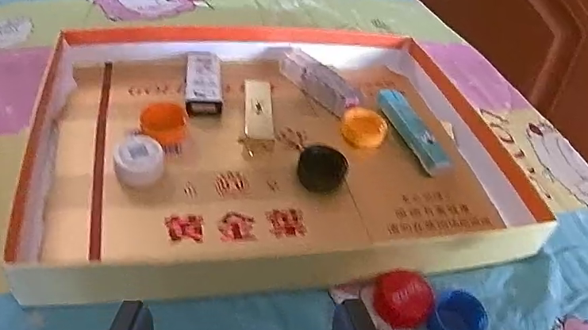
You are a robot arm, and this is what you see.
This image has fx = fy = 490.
**Question:** Is the white cap at x=138, y=156's width under 4.1 centimetres? (yes/no)
**Answer:** yes

**Question:** Estimate the camera's range to the red cap at x=402, y=296.
**Answer:** 22.6 centimetres

